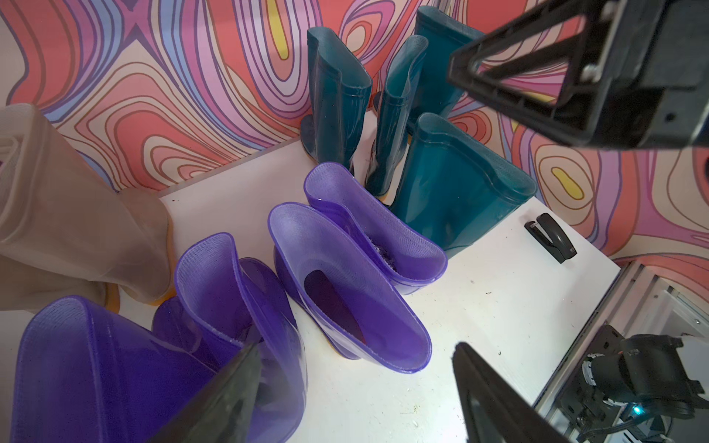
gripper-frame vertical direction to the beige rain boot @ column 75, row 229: down
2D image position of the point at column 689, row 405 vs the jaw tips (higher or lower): lower
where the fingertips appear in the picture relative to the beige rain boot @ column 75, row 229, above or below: below
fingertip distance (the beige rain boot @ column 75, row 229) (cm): 33.8
